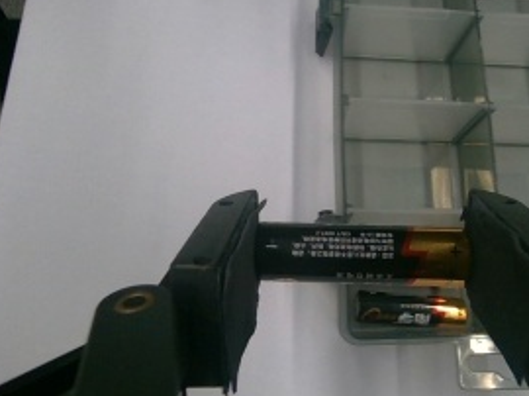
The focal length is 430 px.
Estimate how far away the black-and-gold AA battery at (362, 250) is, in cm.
8.6
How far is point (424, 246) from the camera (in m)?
0.084
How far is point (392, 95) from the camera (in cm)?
23.1
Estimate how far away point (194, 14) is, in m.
0.235
